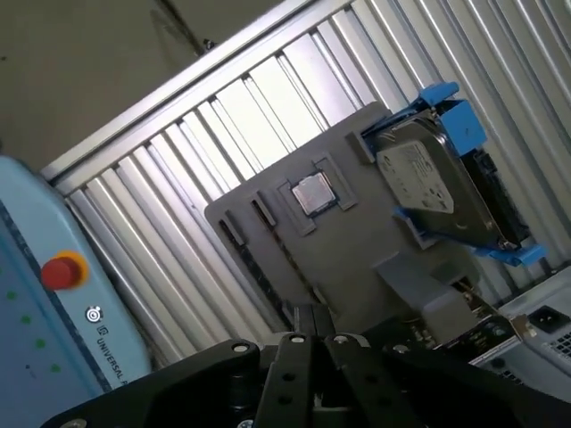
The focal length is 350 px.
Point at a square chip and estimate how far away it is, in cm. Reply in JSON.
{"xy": [312, 193], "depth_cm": 33.9}
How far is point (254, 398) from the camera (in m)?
0.109
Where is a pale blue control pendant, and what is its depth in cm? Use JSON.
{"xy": [53, 295], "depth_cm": 33.8}
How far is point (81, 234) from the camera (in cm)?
33.6
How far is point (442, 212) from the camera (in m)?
0.261
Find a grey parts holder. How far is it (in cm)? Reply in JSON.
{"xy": [357, 259], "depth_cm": 35.8}
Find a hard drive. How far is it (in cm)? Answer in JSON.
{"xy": [437, 183], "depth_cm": 23.9}
